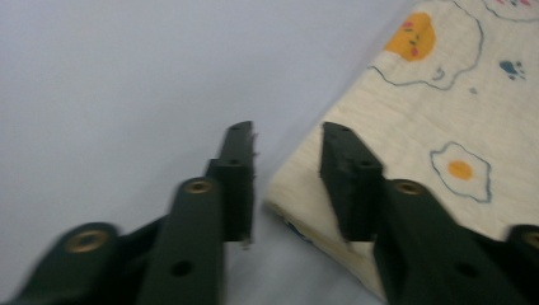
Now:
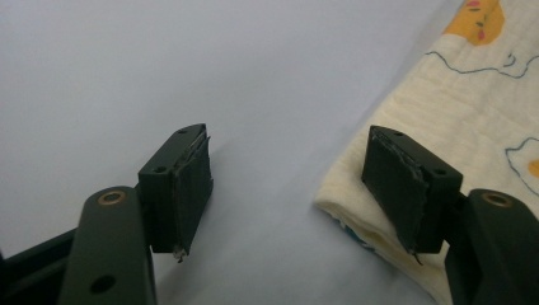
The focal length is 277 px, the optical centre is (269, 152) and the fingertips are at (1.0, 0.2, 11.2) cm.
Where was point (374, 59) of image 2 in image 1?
[327, 73]
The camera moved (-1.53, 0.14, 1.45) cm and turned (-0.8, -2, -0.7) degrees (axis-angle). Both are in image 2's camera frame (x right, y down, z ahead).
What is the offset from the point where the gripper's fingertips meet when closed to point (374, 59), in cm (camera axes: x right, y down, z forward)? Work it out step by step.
Same point in image 1: (327, 73)
Lens distortion: small
Corrected for the turn = (327, 73) rotated by (0.8, 2, 0.7) degrees = (338, 69)
Shift in x = 338 - 374 = -36 px
Pixels from centre = 338 - 269 = 69 px
Depth = (focal length · move right - pixels from centre · move ahead) / shift = (277 · (-1.53) - 69 · 1.45) / (-36) = (-423.81 - 100.05) / (-36) = -523.86 / (-36) = 14.6 cm
Right of the camera = (x - centre x) · depth / focal length = (374 - 269) · 14.6 / 277 = 5.5 cm
Down from the camera = (y - centre y) · depth / focal length = (59 - 152) · 14.6 / 277 = -4.9 cm
From the fingertips = (right, down, depth) - fingertips = (5.5, -4.9, 14.6) - (1.0, 0.2, 11.2) = (4.5, -5.1, 3.4) cm
Is that point where the fingertips would close? no
